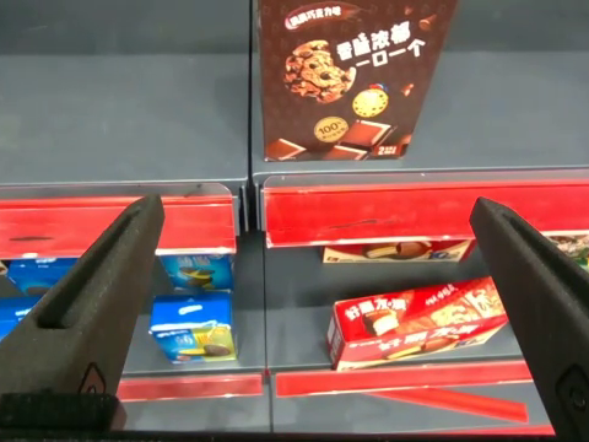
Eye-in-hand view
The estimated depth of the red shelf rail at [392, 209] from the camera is 258 millimeters.
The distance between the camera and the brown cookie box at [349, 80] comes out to 210 millimeters.
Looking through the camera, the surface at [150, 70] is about 313 millimeters away.
